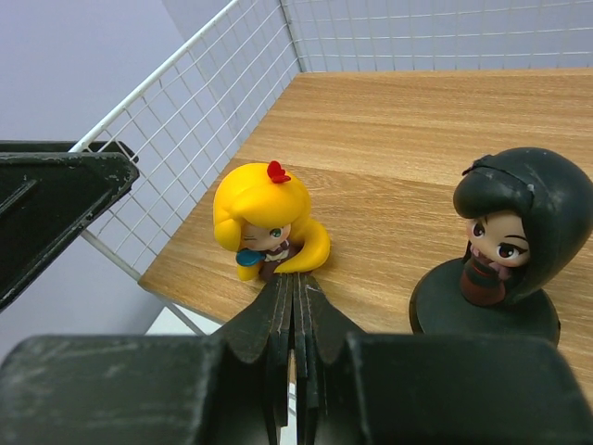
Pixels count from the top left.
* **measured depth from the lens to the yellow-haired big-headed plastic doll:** 0.12 m
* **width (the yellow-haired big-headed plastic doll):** 0.04 m
